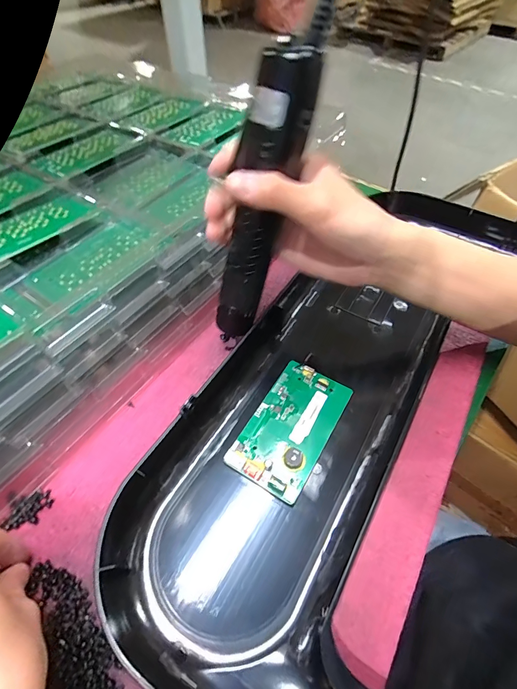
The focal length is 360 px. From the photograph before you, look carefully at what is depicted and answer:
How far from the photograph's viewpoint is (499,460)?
0.578 metres

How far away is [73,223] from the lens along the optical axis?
1.000ft

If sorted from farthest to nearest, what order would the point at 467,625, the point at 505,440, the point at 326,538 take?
the point at 505,440 > the point at 467,625 > the point at 326,538

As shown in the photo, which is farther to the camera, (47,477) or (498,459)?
(498,459)

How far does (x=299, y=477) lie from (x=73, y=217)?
11.21 inches

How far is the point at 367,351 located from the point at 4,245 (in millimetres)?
349

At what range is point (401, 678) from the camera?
331 mm

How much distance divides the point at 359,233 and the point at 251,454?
6.85 inches

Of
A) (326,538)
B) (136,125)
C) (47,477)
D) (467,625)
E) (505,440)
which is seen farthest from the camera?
(505,440)

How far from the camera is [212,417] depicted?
0.293 meters

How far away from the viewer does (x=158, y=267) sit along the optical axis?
0.915ft

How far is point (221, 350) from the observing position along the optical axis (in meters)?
0.340

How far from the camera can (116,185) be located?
0.364 m

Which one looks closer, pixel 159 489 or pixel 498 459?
pixel 159 489

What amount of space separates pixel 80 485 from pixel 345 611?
0.200m

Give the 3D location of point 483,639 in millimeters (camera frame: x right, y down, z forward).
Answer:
(198, 259, 316)

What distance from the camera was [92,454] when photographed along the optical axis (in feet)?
0.918

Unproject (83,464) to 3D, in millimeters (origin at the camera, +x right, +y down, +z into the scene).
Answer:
(-134, 92, 274)

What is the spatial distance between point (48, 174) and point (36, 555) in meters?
0.331

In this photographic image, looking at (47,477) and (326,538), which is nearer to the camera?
(326,538)

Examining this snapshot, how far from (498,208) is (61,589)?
0.618 m

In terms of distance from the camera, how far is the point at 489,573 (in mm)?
371

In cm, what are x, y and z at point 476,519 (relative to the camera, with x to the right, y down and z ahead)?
(45.2, 36.4, 74.4)
